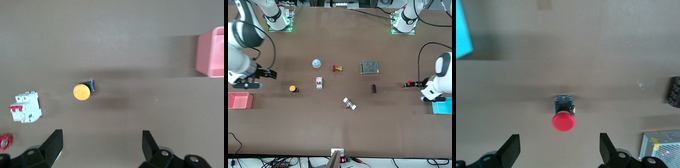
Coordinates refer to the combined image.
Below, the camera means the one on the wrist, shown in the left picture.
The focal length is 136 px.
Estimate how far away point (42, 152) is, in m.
0.112
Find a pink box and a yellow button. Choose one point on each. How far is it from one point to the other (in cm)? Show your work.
Pink box: at (211, 52), depth ≈ 29.7 cm
Yellow button: at (82, 92), depth ≈ 31.9 cm
Difference in the image plane ≈ 30.4 cm
Depth difference = 31.9 - 29.7 = 2.2 cm
Distance = sqrt(difference in the image plane^2 + depth difference^2) = sqrt(30.4^2 + 2.2^2) = 30.5 cm
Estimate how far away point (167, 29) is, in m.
0.355
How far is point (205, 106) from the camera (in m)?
0.401
